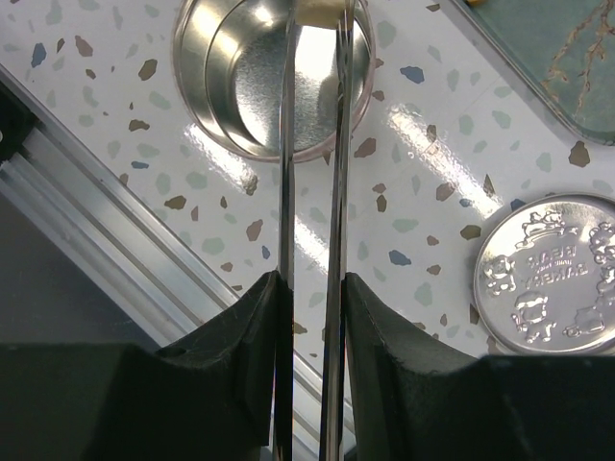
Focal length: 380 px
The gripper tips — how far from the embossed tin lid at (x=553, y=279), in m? 0.244
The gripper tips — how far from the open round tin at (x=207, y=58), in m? 0.234
